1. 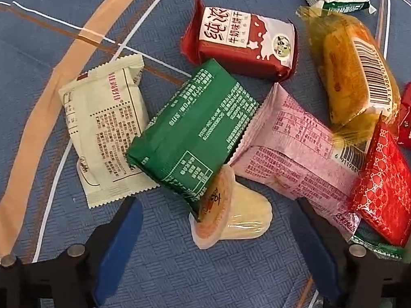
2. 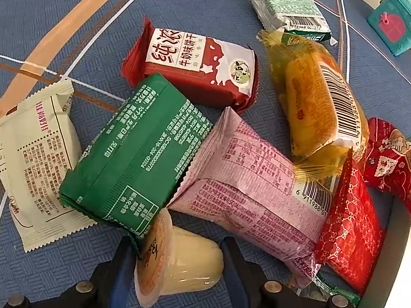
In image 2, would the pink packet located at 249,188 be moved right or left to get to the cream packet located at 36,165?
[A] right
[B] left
[B] left
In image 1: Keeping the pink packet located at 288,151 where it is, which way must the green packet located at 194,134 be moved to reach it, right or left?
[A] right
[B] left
[A] right
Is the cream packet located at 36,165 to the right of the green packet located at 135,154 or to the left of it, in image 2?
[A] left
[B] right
[A] left
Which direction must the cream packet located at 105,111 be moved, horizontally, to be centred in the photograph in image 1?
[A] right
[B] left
[A] right
